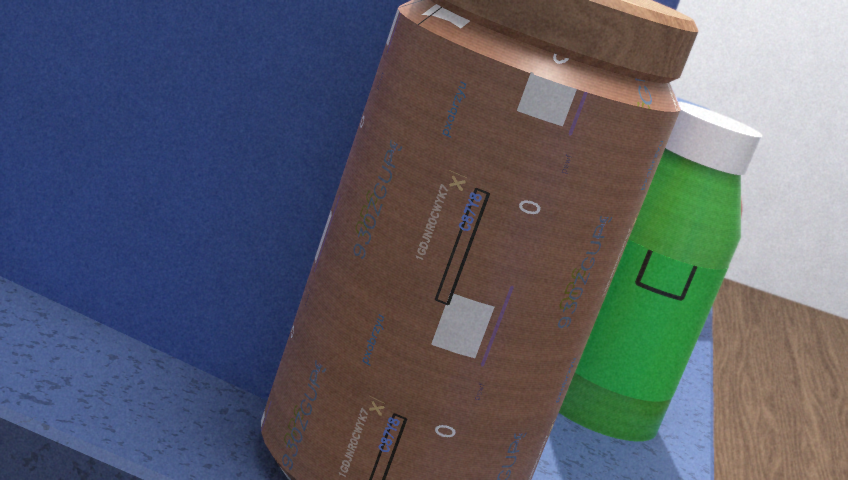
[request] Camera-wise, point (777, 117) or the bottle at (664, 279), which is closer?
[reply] bottle at (664, 279)
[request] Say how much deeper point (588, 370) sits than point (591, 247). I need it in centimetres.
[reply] 12.4
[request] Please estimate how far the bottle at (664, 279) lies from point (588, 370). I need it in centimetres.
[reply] 3.9
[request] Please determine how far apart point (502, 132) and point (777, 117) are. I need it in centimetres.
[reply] 315.4
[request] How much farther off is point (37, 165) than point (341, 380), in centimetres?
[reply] 6.7
